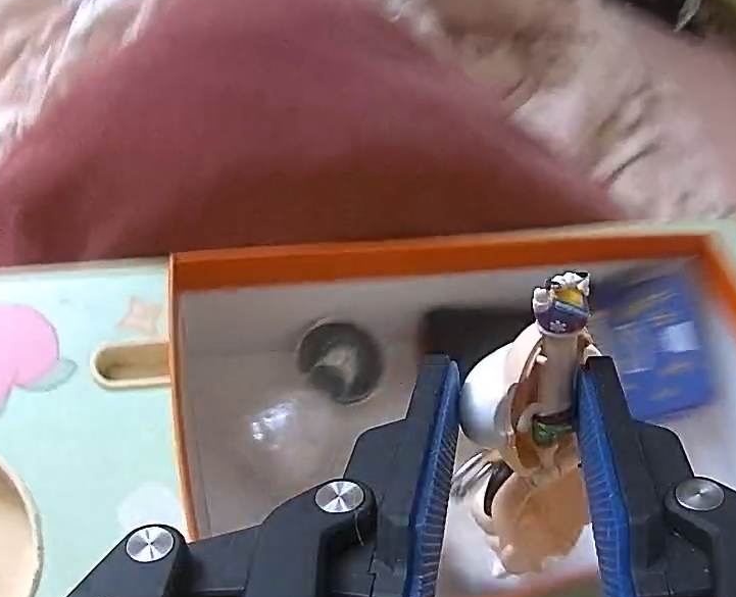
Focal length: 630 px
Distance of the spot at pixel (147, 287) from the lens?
It's 251 mm away.

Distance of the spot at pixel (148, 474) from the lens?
It's 210 mm away.

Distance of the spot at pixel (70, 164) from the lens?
It's 256 mm away.

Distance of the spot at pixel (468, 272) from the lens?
It's 221 mm away.

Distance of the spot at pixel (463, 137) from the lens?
It's 296 mm away.

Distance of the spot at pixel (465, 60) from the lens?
It's 612 mm away.

